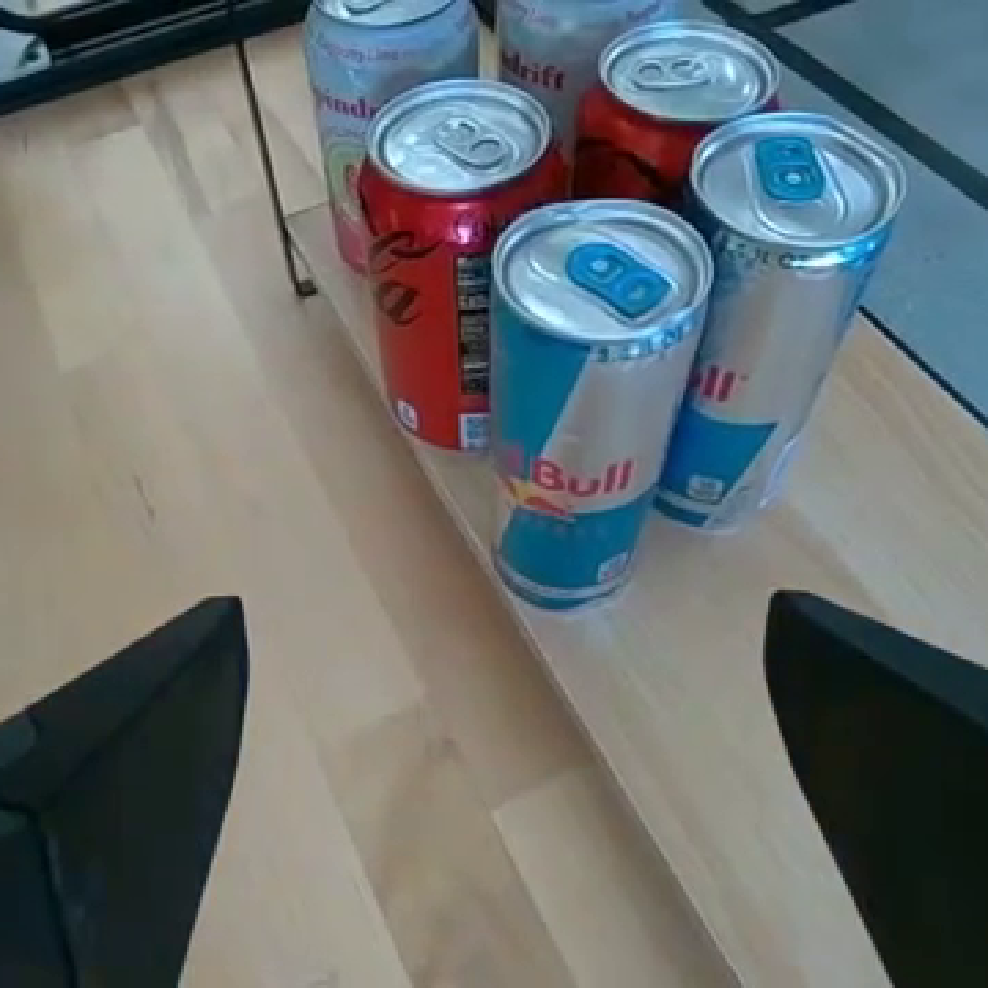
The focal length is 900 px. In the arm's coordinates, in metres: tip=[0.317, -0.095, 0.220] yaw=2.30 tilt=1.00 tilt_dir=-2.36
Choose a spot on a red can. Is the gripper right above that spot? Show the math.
Red can: at (456, 253)
Going straight down, the gripper lands at: (498, 968)
Gap right in the image: about -0.004 m
Gap up in the image: about 0.162 m
Image right, in the arm's axes = (cos(yaw), sin(yaw)) = (cos(2.30), sin(2.30)) = (-0.666, 0.746)
Image up, in the arm's axes = (-sin(yaw), cos(yaw)) = (-0.746, -0.666)
Move = gap right * image right + gap up * image up = -0.004 * (-0.666, 0.746) + 0.162 * (-0.746, -0.666) = (-0.118, -0.111) m
Goal = tip + move = (0.317, -0.095) + (-0.118, -0.111) = (0.199, -0.206) m
Distance to move = sqrt((-0.118)^2 + (-0.111)^2) = 0.162 m
Lined up (within 0.02 m)? 0.162 >= 0.02, so no
